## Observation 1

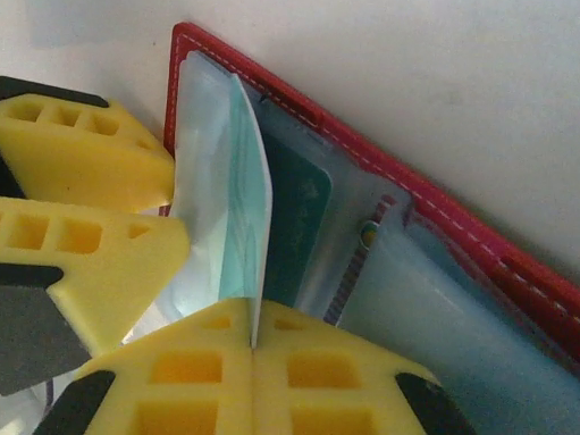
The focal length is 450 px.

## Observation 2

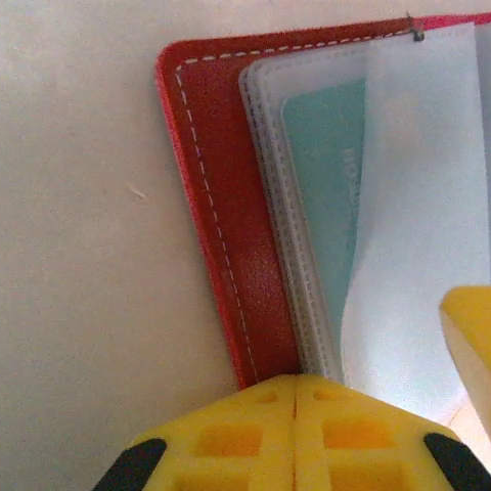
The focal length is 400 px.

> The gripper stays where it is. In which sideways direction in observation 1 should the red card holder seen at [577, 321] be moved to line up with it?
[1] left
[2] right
1
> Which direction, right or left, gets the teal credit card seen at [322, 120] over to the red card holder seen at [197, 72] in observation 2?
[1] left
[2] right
1
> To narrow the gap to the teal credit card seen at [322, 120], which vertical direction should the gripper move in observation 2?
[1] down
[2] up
2
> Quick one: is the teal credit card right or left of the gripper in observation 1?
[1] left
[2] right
2
